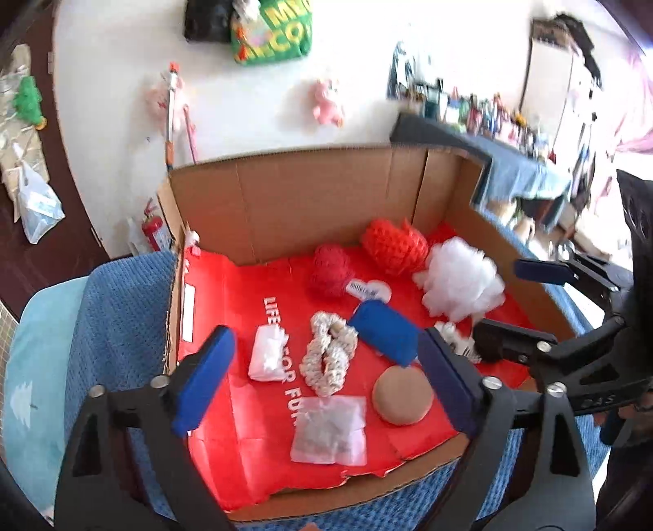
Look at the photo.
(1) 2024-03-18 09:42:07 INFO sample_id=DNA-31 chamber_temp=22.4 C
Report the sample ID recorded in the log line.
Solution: The sample ID recorded is DNA-31.
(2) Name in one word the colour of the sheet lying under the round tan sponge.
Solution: Red
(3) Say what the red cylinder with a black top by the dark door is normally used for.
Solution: It looks like a fire extinguisher, which is used to put out small fires.
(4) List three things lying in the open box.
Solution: Round tan sponge, white mesh puff, blue block
(5) Say the depth of the cardboard box at x=318, y=204.
Solution: Estimated at 270 mm.
